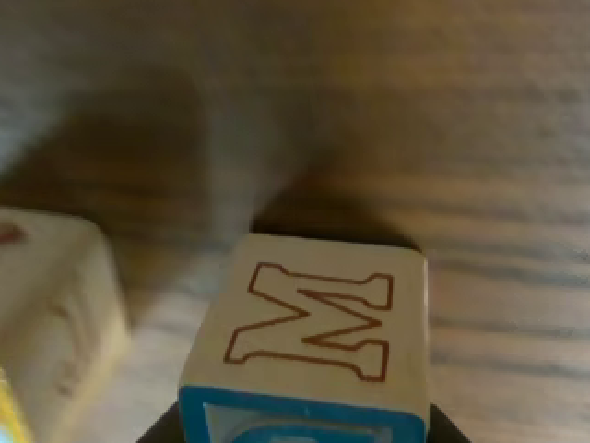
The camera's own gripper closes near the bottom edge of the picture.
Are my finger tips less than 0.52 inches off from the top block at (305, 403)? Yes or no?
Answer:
No
